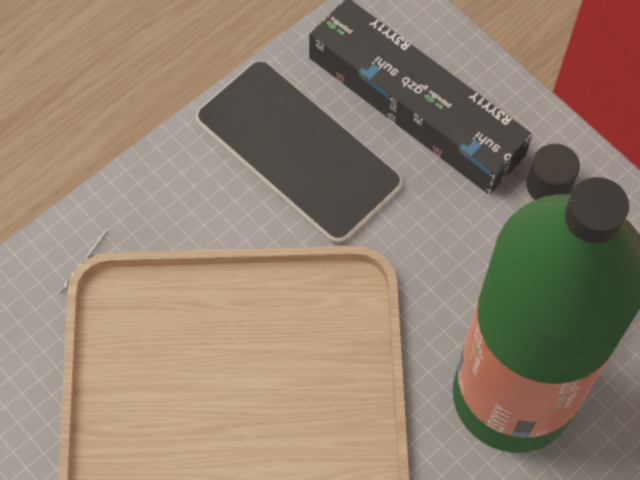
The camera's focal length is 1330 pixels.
1. how far is it the phone at (x=299, y=151) to the cylinder at (x=552, y=171)
about 0.19 meters
2. What distance is the point at (x=415, y=77) from the camera at?
about 1.02 meters
3. Less than 0.47 meters from the camera: is that where the cylinder at (x=552, y=171) is?
no
4. As seen in the photo, which lies farther from the camera: the bottle at (x=548, y=315) or the phone at (x=299, y=151)?
the phone
